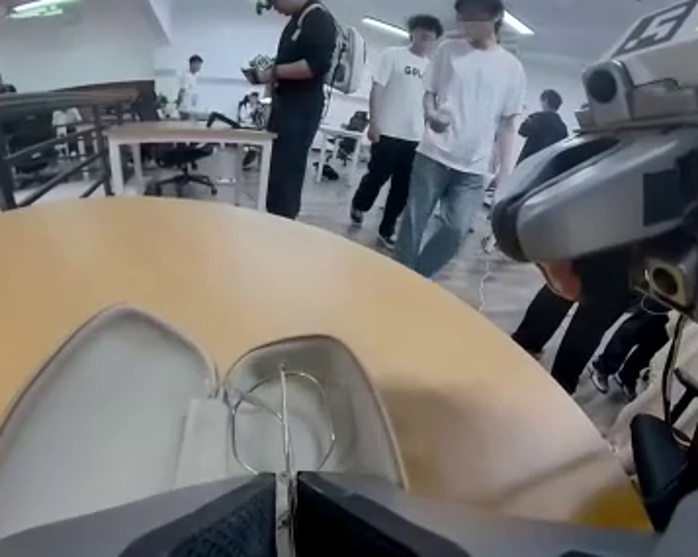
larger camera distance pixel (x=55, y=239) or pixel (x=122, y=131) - Pixel (x=122, y=131).
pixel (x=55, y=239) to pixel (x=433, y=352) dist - 41 centimeters.
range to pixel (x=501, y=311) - 206 centimeters.
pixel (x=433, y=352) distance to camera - 24 centimeters.
